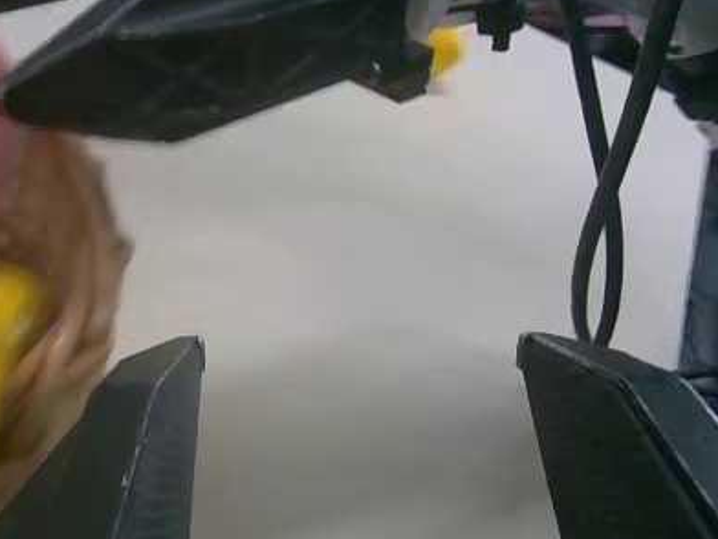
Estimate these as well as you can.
Ranking the spot at pixel (28, 516) and the spot at pixel (35, 385) by distance from the camera, which comes out farther? Answer: The spot at pixel (35, 385).
Give me the depth of the spot at pixel (693, 395). Give it in m. Answer: 0.08 metres.
Which of these two is further from the camera: the spot at pixel (312, 61), the spot at pixel (63, 173)? Answer: The spot at pixel (63, 173).
What's the range from the camera to the spot at pixel (21, 4)? Give it in m. Answer: 0.15 metres.
What is the direct line distance between the spot at pixel (22, 4) and the spot at pixel (312, 61)? Give it in m. Answer: 0.08 metres.
Camera-to-spot at pixel (22, 4) range? Give it in m. Answer: 0.15 metres.
